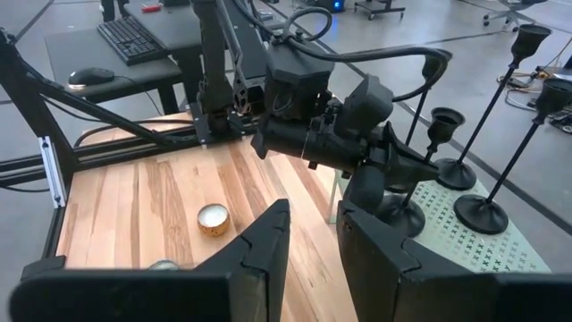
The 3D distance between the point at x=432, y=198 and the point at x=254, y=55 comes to 13.2 inches.
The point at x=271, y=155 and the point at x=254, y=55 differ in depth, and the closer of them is the point at x=254, y=55.
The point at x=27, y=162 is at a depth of 27.0 inches.
